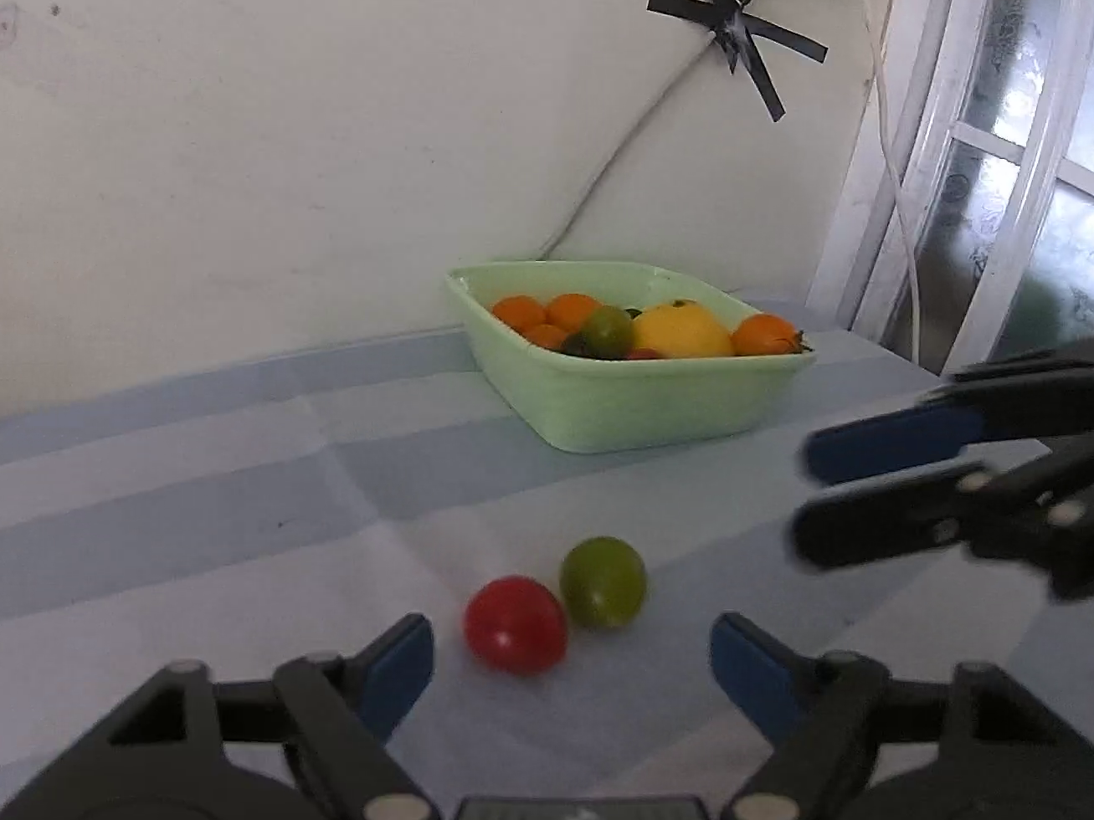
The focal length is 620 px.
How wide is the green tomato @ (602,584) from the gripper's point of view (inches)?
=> Around 1.1 in
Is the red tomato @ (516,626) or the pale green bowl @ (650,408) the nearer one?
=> The red tomato
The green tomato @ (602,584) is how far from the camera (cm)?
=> Around 19.3 cm
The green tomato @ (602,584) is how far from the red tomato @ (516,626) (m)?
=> Around 0.034 m
